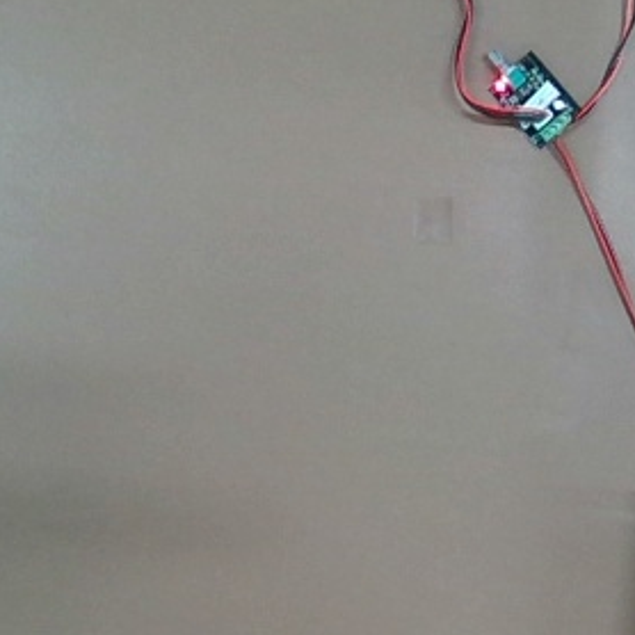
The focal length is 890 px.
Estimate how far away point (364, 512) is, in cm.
57.8
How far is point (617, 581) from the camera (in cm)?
59.3
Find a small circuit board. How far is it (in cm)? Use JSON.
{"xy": [521, 83], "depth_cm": 54.1}
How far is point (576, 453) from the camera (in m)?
0.580
